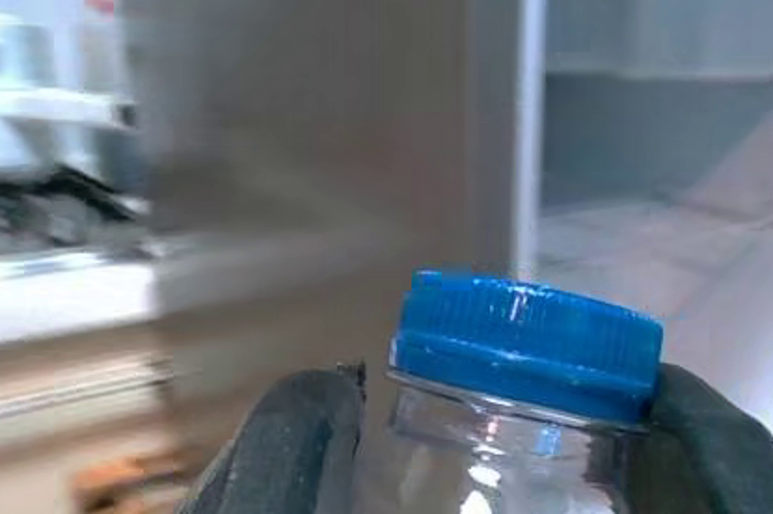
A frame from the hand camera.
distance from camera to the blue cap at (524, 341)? Somewhere near 0.08 metres.
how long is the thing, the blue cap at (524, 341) I'd guess 0.03 metres.
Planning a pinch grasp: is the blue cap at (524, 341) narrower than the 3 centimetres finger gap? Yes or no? Yes
